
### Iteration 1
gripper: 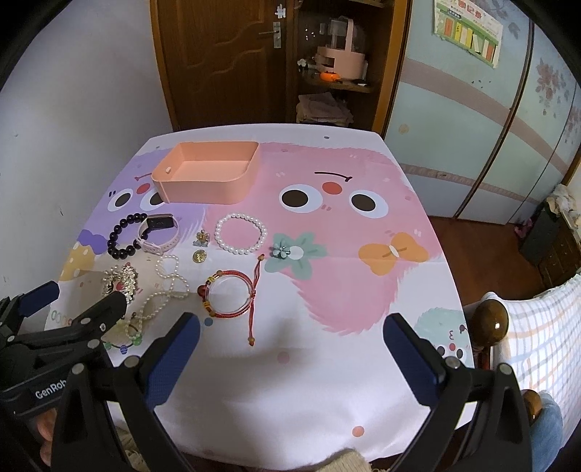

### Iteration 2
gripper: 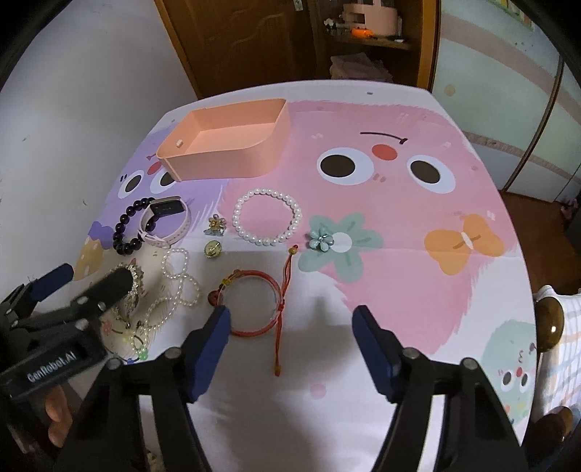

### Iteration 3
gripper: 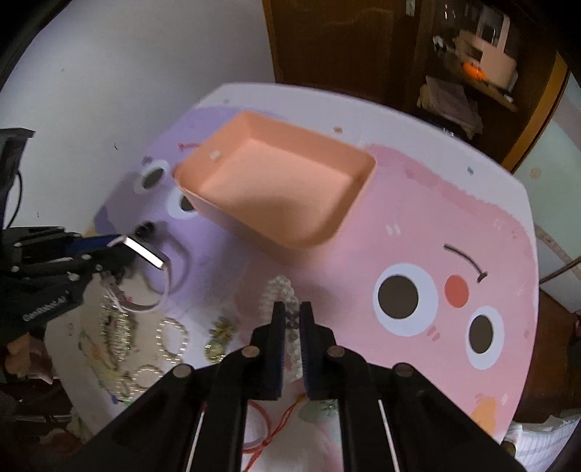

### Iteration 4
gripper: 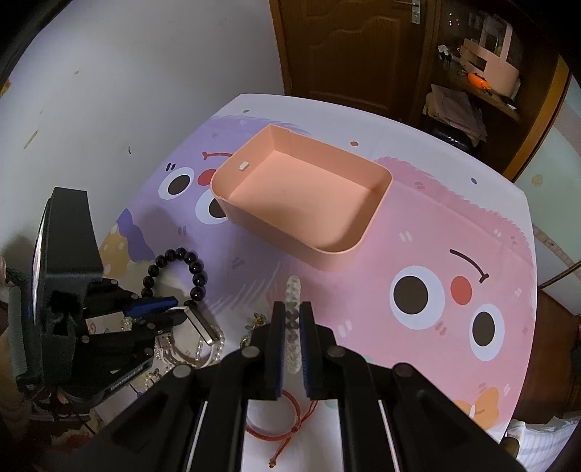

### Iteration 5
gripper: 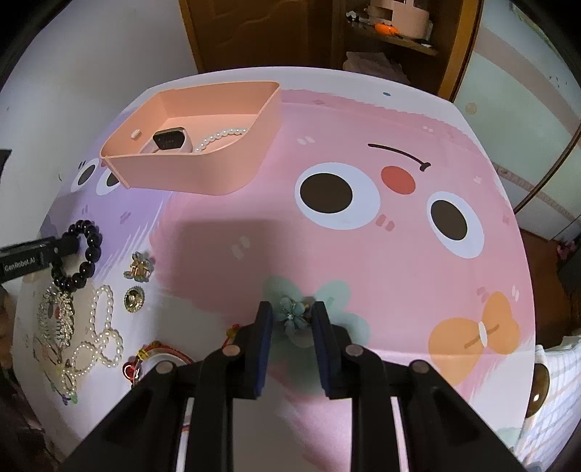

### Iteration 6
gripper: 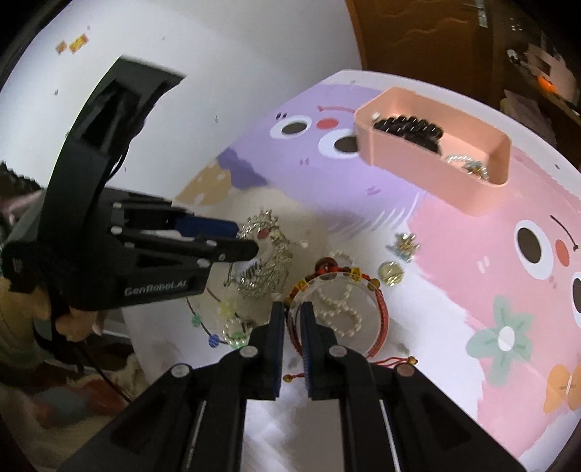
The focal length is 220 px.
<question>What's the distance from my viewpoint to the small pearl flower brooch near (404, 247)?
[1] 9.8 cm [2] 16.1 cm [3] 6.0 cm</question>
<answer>2</answer>
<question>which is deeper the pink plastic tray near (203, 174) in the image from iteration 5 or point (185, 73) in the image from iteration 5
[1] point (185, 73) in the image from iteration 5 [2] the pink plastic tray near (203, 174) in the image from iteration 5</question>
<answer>1</answer>
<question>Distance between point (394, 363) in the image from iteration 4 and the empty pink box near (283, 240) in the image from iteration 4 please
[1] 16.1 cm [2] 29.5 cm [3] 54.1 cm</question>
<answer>1</answer>
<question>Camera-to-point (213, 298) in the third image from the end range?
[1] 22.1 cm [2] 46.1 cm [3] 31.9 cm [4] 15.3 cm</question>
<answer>1</answer>
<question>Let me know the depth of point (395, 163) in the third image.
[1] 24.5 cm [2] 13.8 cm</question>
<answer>1</answer>
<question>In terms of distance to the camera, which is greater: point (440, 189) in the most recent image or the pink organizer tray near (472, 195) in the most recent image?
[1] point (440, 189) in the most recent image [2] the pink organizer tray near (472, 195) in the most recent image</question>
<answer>1</answer>
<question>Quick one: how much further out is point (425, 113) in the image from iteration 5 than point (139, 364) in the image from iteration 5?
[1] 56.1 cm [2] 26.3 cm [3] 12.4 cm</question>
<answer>3</answer>
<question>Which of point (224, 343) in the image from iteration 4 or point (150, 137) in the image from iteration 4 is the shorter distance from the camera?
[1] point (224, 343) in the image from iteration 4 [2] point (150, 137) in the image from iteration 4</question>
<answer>1</answer>
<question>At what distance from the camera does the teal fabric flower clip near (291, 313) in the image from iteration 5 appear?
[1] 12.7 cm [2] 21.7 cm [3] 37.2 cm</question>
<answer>1</answer>
